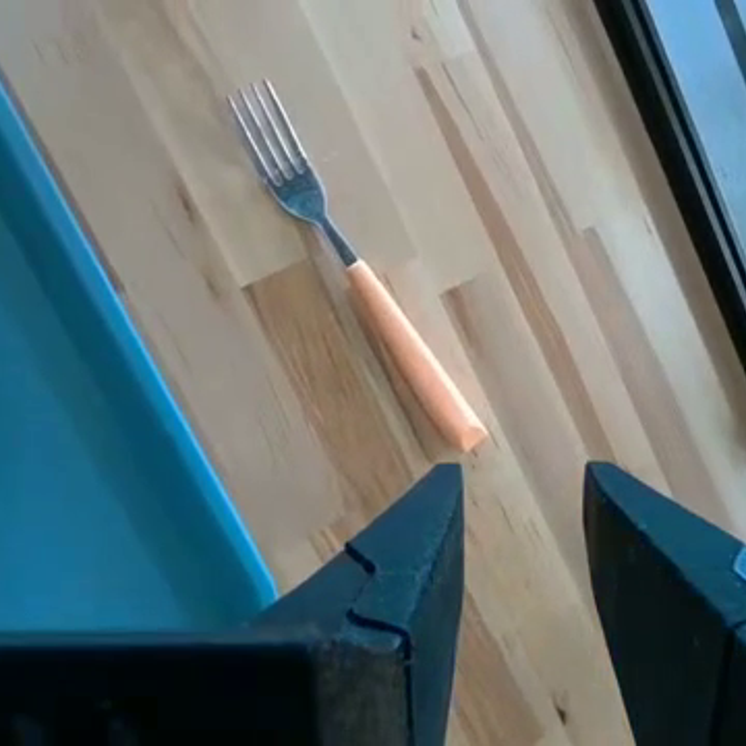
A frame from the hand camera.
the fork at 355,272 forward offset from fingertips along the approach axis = 23.6 centimetres
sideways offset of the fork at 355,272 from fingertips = Left 6.7 centimetres
